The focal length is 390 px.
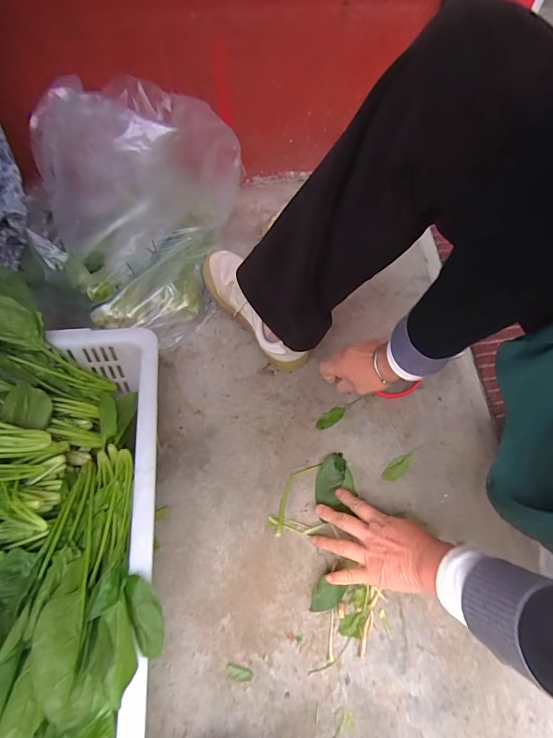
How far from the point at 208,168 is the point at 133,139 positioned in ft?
0.465

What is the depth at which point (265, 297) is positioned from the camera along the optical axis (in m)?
0.534

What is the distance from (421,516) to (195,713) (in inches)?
14.30

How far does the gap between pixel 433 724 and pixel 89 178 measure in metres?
0.829

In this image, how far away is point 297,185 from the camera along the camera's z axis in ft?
3.070

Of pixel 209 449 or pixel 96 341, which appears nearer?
pixel 96 341

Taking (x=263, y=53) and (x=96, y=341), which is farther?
(x=263, y=53)

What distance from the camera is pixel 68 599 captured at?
1.138 feet

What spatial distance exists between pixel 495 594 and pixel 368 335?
46.7cm

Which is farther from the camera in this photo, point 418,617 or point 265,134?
point 265,134

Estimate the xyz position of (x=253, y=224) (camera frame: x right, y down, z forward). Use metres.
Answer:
(-0.051, -0.319, 0.862)

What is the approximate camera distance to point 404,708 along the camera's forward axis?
444 mm

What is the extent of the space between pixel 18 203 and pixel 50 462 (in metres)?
0.466

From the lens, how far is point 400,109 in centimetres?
34.6

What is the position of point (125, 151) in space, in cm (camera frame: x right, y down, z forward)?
(-19.7, -28.4, 50.8)

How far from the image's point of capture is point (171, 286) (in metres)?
0.656

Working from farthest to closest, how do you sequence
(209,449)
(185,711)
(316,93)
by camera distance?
(316,93), (209,449), (185,711)

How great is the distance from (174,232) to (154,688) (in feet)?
2.142

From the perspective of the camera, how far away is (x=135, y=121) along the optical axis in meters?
0.503

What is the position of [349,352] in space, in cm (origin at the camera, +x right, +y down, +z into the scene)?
(10.5, -2.4, 55.9)

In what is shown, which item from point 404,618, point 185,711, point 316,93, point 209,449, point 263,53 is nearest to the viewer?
point 185,711

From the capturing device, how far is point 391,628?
0.484 metres

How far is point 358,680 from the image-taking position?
45.6 centimetres
